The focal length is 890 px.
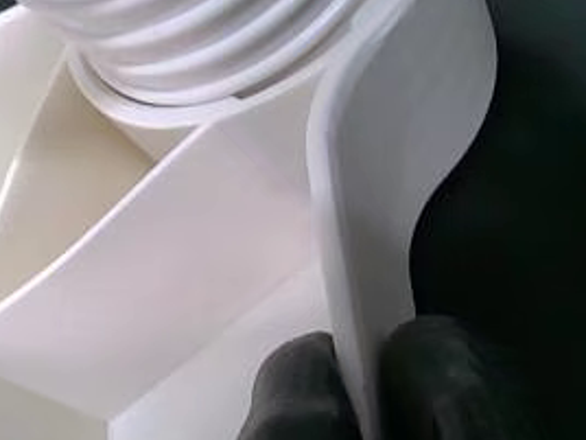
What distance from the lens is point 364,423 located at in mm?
78

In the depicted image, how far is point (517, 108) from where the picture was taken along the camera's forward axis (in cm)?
13.0

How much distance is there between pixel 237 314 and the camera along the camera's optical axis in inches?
5.56

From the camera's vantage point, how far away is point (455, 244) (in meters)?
0.12

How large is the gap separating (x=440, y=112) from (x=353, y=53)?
0.082ft

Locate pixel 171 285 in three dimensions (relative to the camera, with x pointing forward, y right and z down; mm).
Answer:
(134, -18, 10)

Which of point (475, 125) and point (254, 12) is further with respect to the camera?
point (475, 125)

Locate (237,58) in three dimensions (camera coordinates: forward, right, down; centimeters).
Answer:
(10.3, -0.6, -1.8)

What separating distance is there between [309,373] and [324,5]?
0.135ft

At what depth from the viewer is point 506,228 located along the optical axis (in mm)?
121

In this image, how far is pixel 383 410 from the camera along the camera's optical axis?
0.08 m

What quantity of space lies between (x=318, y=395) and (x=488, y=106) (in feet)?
0.23

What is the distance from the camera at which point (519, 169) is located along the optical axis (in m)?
0.12

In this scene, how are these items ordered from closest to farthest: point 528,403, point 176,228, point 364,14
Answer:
point 528,403 → point 364,14 → point 176,228

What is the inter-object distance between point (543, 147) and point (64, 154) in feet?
0.26

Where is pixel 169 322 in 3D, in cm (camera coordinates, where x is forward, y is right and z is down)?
(14.0, -1.9, 1.6)

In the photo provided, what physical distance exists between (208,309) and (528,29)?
64 mm

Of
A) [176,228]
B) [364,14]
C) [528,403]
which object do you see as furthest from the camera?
[176,228]

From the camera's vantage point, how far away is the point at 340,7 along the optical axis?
0.10 m

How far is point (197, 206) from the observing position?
12.0cm

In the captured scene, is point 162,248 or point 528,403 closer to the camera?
point 528,403

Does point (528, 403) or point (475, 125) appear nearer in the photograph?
point (528, 403)

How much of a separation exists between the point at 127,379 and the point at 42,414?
0.048 feet
